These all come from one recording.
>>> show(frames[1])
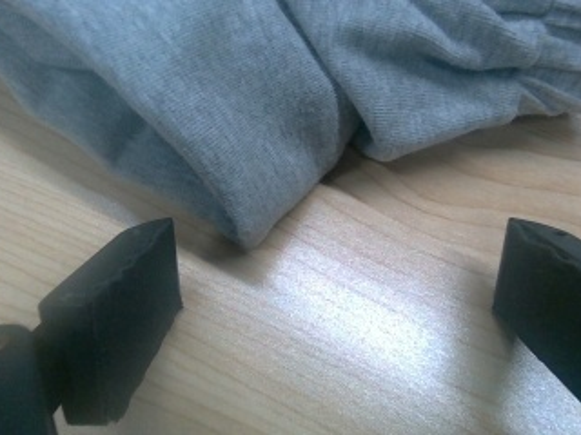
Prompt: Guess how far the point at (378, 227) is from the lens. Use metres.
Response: 0.112

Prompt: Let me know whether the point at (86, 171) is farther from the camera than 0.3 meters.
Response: no

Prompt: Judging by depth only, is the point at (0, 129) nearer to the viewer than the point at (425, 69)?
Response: no

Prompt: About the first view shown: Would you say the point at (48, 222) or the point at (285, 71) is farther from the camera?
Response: point at (48, 222)

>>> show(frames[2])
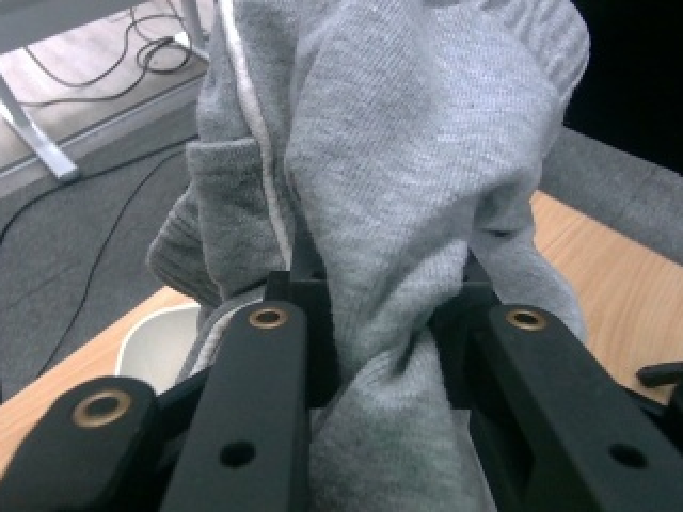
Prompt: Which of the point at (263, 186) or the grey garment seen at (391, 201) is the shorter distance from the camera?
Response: grey garment seen at (391, 201)

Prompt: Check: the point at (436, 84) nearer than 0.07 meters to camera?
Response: no

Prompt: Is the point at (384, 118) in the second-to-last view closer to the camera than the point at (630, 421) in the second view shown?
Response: no

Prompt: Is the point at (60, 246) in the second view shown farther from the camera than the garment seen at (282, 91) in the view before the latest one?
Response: yes

